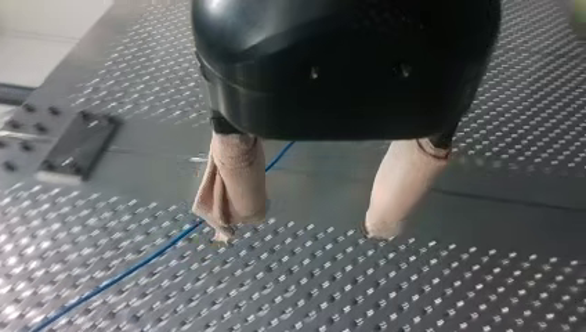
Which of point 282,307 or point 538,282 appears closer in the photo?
point 282,307

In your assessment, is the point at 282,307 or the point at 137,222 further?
the point at 137,222

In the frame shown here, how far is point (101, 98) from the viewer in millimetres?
524

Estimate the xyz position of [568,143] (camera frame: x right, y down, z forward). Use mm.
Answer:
(340, -45, 529)

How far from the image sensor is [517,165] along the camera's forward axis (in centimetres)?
49.6

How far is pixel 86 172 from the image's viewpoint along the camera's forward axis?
44.1cm

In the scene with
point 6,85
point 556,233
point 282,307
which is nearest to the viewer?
point 282,307

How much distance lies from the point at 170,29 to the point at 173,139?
24.5 centimetres

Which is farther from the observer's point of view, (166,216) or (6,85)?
(6,85)

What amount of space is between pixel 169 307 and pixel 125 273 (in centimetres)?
5.1

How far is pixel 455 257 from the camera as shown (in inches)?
15.94

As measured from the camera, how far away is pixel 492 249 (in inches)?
16.31

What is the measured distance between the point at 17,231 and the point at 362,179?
1.128 feet

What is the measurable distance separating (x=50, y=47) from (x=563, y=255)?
198.1 centimetres

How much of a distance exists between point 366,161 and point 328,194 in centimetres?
7.0

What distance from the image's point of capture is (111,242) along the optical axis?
1.282 ft

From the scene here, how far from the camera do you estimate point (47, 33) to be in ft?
5.841

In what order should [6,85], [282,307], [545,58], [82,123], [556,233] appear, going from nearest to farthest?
1. [282,307]
2. [556,233]
3. [82,123]
4. [6,85]
5. [545,58]

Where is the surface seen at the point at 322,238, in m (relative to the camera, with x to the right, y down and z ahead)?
(0.024, 0.058, 0.409)

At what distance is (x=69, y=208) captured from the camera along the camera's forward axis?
412mm

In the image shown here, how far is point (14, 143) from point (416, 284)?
44.9 centimetres

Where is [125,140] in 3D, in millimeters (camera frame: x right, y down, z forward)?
(-196, -44, 478)

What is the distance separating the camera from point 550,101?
0.585 m
